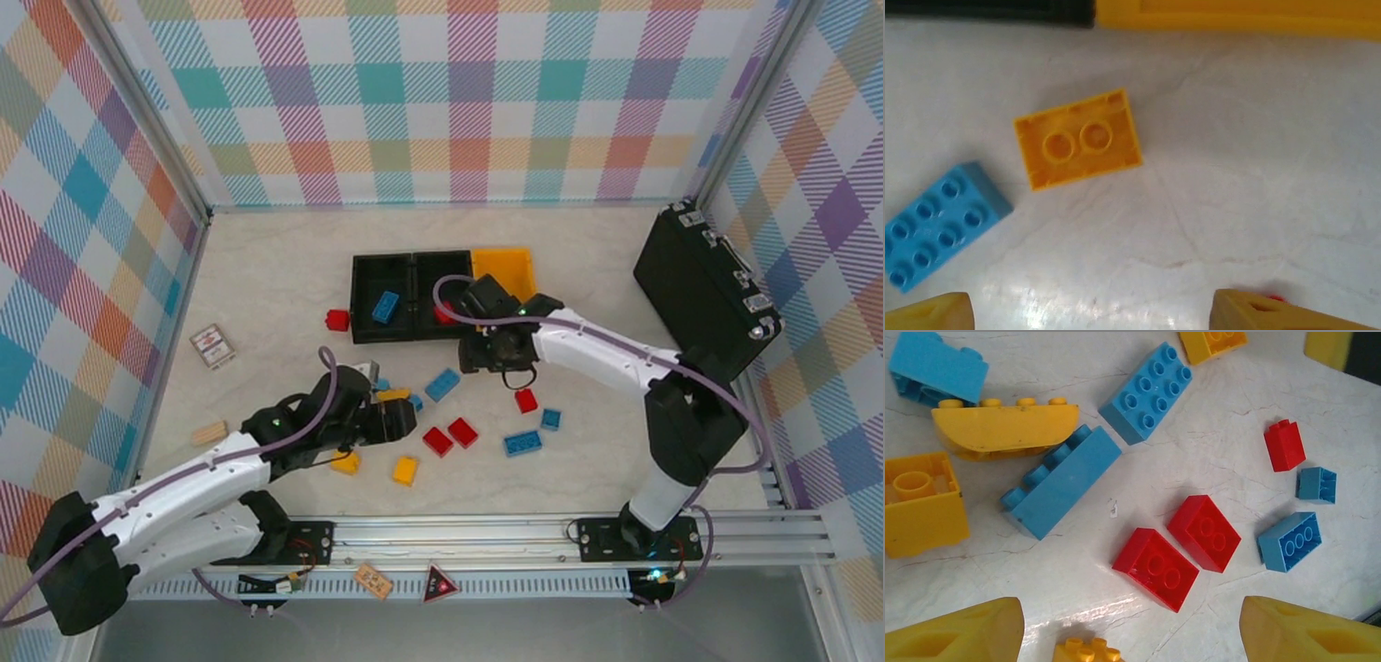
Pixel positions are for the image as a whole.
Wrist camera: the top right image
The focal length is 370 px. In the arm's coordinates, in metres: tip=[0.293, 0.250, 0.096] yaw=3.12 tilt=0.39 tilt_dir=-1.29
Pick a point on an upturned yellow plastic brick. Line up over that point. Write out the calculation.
Upturned yellow plastic brick: pixel (1078, 138)
Going straight down, the gripper lands at: (1111, 232)
Error right in the picture ≈ -0.012 m
Error up in the picture ≈ 0.045 m
Picture right, in the arm's axes = (cos(yaw), sin(yaw)) = (cos(3.12), sin(3.12)) = (-1.000, 0.022)
Picture up, in the arm's axes = (-sin(yaw), cos(yaw)) = (-0.022, -1.000)
Move = error right × picture right + error up × picture up = -0.012 × (-1.000, 0.022) + 0.045 × (-0.022, -1.000) = (0.011, -0.045) m
Target = tip + move = (0.293, 0.250) + (0.011, -0.045) = (0.304, 0.205) m
Distance to move = √(0.011² + (-0.045)²) = 0.046 m
Lined up before the move (within 0.02 m)? 0.046 ≥ 0.02, so no
